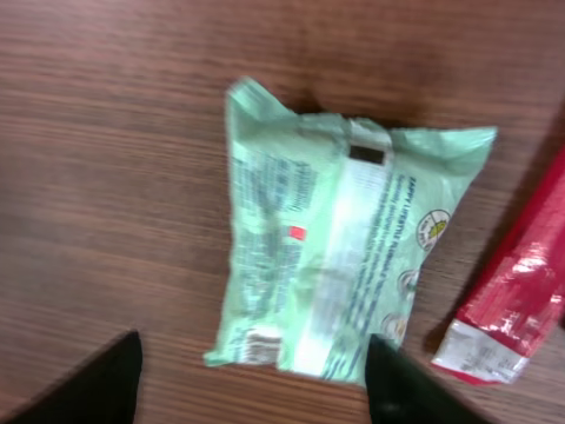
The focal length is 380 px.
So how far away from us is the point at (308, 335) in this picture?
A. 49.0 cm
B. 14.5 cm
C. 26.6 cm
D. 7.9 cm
B
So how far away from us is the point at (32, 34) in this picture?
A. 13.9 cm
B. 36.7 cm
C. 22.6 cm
A
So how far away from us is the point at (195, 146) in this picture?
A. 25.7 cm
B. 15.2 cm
B
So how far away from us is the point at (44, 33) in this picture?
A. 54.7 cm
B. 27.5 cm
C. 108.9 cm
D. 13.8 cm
D
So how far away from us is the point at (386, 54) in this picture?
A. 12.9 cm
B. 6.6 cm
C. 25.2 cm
A
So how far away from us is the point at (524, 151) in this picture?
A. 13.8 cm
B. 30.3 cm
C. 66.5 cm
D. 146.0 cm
A
